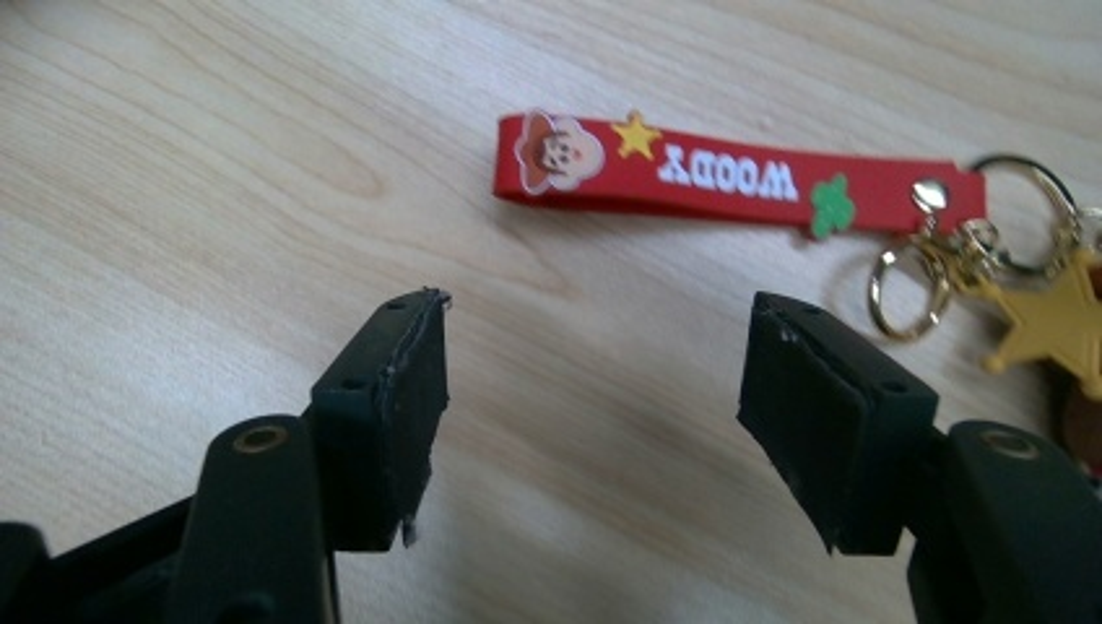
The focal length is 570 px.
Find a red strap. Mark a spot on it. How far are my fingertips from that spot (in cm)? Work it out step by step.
Where the fingertips would meet: pixel (594, 344), depth ≈ 11.2 cm
Red strap: pixel (599, 165), depth ≈ 11.6 cm
Forward = object depth - fingertip depth = 11.6 - 11.2 = 0.4 cm
Right of the fingertips ≈ 0.1 cm
Down from the fingertips ≈ -3.7 cm
Total distance = √(forward² + right² + down²) = √(0.4² + 0.1² + (-3.7)²) = 3.7 cm
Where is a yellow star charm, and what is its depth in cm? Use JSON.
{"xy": [638, 136], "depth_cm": 11.7}
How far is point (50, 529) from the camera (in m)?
0.120
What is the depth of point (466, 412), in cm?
12.4
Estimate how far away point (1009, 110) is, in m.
0.134
